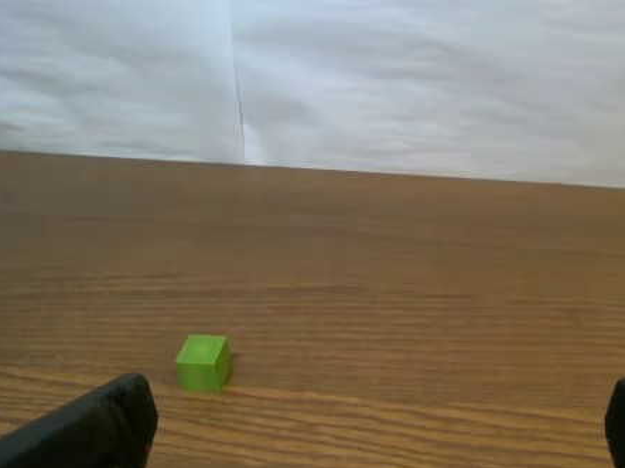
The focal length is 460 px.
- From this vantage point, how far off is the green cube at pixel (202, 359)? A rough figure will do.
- 30 centimeters
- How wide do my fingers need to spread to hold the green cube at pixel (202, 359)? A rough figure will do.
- 3 centimeters
